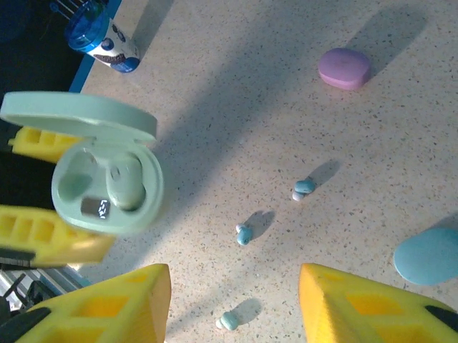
### The purple oval case at 344,68 less wide than 4.3 inches? Yes or no?
yes

### Identify whichever of the pale green charging case at 107,187 and the purple oval case at 344,68 lies farther from the camera.
the purple oval case

### How far does the blue oval case at 428,256 lie from the point of view of this shot?
9.2 inches

